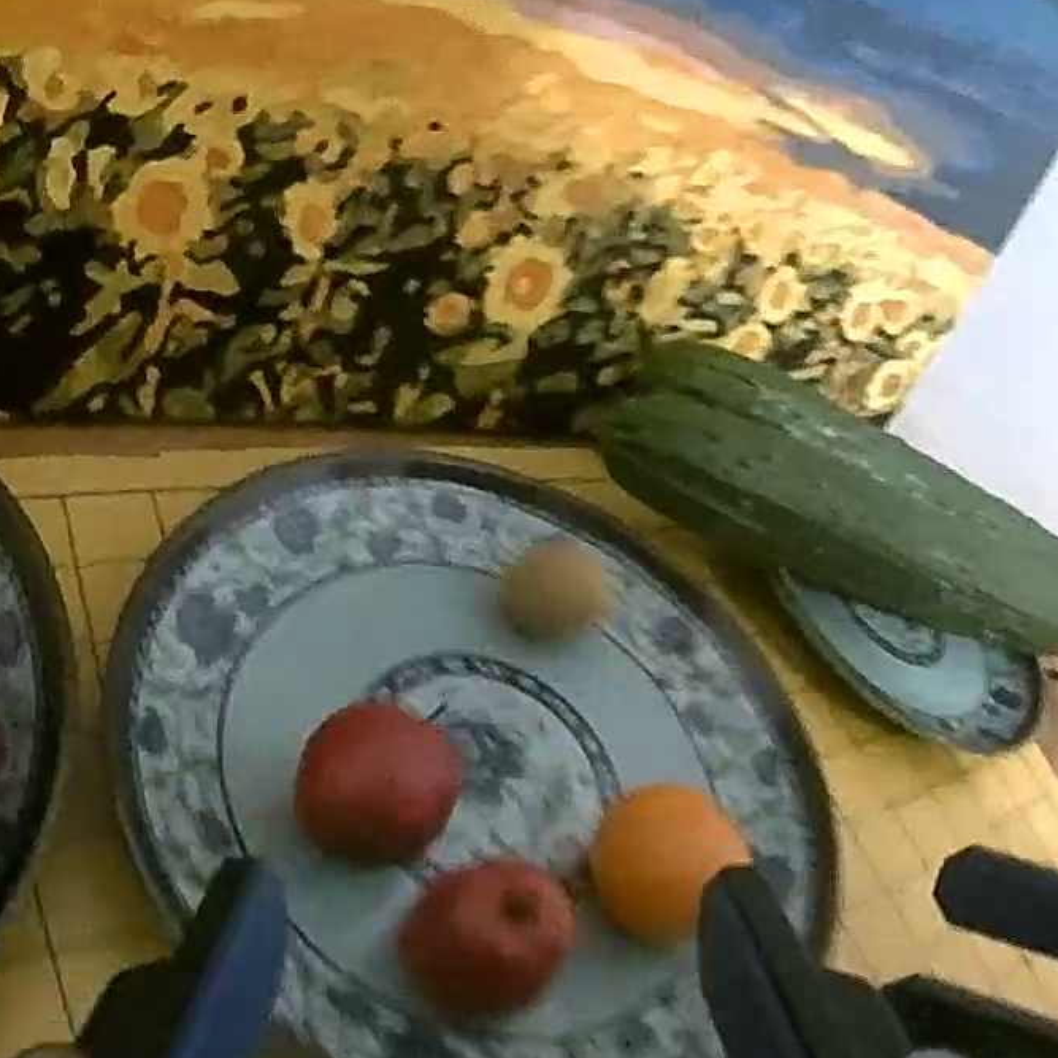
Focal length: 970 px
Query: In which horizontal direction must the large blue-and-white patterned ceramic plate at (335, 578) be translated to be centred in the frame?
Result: Right
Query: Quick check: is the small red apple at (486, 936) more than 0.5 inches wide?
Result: Yes
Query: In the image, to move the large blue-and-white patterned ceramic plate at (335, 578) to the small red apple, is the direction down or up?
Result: Down
